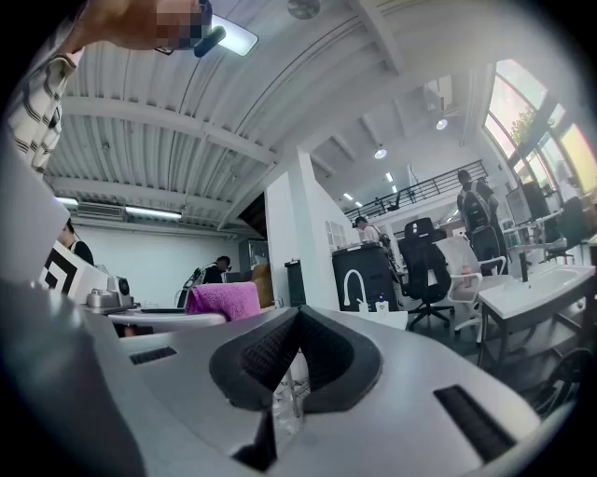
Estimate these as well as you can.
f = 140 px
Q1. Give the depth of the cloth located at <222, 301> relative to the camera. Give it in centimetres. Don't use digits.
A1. Thirteen centimetres.

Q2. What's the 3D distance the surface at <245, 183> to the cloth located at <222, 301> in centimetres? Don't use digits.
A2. Two hundred seventy-five centimetres.

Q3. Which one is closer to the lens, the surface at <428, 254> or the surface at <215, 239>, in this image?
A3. The surface at <428, 254>.

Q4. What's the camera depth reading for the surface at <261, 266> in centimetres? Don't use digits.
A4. Two hundred four centimetres.

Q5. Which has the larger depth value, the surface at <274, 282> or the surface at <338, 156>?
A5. The surface at <338, 156>.

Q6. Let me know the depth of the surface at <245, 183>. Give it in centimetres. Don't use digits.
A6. Two hundred forty-eight centimetres.

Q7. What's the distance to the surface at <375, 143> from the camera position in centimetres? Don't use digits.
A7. Five hundred two centimetres.

